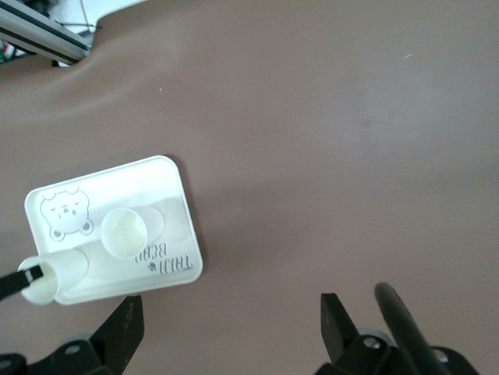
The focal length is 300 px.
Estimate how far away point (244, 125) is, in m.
0.480
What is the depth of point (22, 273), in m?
0.441
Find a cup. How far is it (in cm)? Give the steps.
Pixel: (129, 230)
Edge pixels: (100, 233), (161, 233)
Apparent size = 161 − 100 = 61 px
Real size ≈ 9.4 cm
Depth = focal length × real size ÷ apparent size = 300 × 9.4 ÷ 61 = 46.2 cm
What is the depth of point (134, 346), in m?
0.138
